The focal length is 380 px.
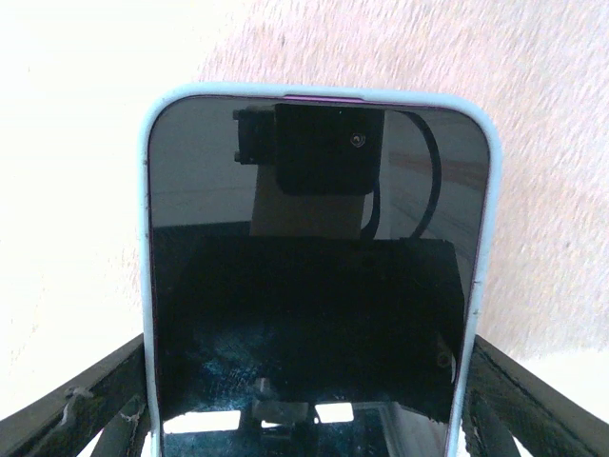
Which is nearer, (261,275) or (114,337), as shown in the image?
(261,275)

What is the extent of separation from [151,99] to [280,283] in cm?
5.1

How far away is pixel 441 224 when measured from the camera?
0.078 metres

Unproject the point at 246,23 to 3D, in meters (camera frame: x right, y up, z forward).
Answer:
(-0.012, 0.044, 0.082)

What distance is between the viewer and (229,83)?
0.075 meters

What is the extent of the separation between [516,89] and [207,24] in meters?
0.070

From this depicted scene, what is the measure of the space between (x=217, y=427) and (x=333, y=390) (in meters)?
0.028

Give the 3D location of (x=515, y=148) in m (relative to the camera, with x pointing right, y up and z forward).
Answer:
(0.049, 0.018, 0.086)

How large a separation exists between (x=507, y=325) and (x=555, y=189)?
0.115ft

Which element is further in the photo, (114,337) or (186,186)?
(114,337)

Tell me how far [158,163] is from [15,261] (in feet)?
0.177

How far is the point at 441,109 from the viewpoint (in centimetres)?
7.3

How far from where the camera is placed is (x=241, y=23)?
0.268ft

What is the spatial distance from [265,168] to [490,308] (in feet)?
0.218

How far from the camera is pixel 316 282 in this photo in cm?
7.9

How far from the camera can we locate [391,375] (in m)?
0.083

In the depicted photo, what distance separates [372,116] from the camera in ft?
0.240

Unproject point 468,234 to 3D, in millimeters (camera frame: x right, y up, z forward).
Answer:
(35, -2, 79)

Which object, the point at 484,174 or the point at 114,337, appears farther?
the point at 114,337

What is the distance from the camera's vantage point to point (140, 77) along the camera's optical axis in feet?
0.278

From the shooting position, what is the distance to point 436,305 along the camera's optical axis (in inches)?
3.18
